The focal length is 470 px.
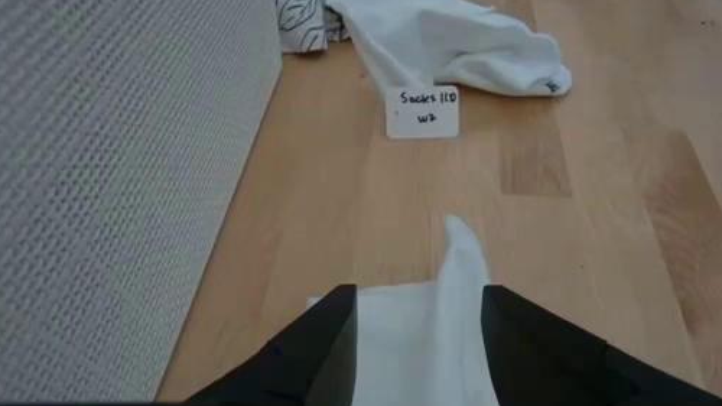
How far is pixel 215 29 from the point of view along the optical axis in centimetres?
24.5

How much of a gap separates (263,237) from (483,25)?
0.202 metres

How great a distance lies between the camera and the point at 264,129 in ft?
1.080

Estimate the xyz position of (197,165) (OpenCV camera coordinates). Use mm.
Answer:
(-82, -19, 238)

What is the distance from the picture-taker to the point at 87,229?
158mm

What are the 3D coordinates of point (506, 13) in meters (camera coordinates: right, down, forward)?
(0.131, -0.170, 0.423)

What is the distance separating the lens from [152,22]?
0.187 meters

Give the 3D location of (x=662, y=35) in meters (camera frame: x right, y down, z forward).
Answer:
(0.253, -0.141, 0.387)

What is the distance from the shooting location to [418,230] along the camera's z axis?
0.265 meters

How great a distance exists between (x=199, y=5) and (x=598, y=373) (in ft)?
0.744

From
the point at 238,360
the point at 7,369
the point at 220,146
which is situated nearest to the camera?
the point at 7,369

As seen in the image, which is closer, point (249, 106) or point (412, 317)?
point (412, 317)

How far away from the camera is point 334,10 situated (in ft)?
1.304

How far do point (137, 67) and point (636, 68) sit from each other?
350mm

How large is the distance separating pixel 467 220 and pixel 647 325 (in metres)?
0.105

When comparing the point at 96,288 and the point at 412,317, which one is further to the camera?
the point at 412,317

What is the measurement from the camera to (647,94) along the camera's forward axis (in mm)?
335

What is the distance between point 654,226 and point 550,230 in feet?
0.195

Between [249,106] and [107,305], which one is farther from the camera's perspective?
[249,106]

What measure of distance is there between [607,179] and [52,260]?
0.930 feet

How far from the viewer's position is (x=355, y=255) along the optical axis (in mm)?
255

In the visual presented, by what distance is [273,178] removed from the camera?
298 millimetres

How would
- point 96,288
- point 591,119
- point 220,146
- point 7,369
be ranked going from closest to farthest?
point 7,369
point 96,288
point 220,146
point 591,119
